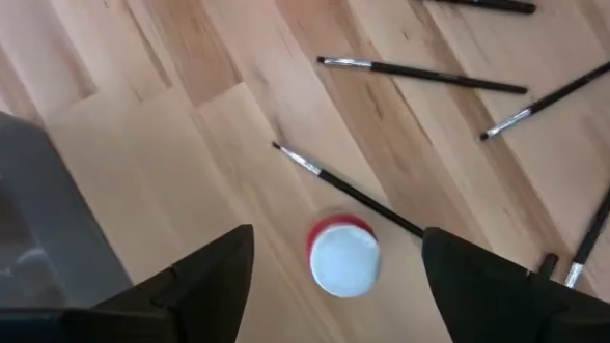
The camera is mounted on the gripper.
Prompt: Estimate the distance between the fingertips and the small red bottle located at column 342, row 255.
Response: 18 mm.

